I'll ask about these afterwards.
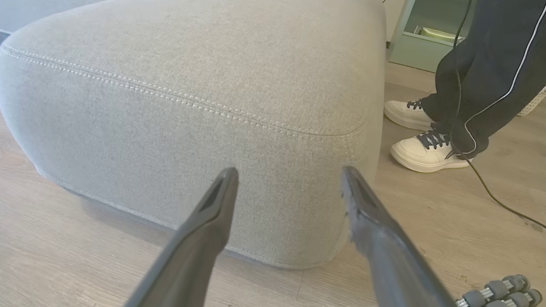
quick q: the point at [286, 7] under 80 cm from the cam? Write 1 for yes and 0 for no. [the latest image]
1
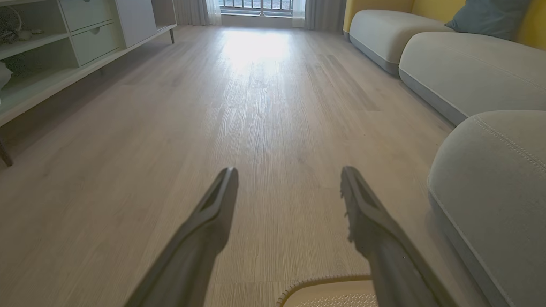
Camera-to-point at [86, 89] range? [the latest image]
~149.5 cm
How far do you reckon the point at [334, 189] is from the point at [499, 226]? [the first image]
~64.0 cm
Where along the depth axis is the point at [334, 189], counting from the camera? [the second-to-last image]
~29.1 cm
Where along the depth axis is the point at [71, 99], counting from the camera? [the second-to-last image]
~33.4 cm
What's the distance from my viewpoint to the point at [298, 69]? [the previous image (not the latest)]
~32.0 cm
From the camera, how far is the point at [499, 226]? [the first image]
~63.1 cm
